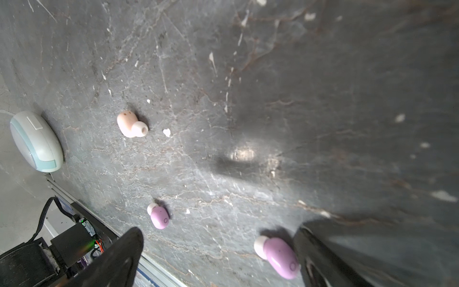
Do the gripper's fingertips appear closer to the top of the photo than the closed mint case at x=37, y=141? No.
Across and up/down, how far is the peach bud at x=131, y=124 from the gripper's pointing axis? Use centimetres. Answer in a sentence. To line the gripper up with the peach bud at x=131, y=124 in its own frame, it should move 7.1 cm left and 4.1 cm up.
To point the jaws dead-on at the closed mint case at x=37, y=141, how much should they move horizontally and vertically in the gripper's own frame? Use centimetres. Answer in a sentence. In the gripper frame, pointing the fingers straight at the closed mint case at x=37, y=141 calls for a shift of 30.5 cm left and 3.1 cm down.
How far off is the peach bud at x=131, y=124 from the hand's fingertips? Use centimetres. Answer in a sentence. The gap from the gripper tips to the peach bud at x=131, y=124 is around 10.5 cm.
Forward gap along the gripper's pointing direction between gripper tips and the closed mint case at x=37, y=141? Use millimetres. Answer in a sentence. The forward offset of the closed mint case at x=37, y=141 from the gripper's fingertips along the gripper's axis is 185 mm.
